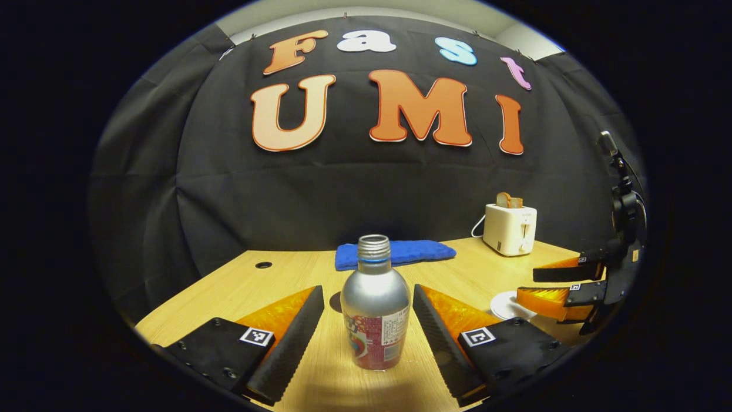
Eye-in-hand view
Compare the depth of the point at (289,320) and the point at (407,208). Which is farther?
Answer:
the point at (407,208)
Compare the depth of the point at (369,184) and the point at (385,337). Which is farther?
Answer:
the point at (369,184)
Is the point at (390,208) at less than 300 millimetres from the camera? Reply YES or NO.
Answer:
NO
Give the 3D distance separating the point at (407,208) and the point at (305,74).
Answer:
637 millimetres
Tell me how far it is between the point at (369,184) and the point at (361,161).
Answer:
84 millimetres
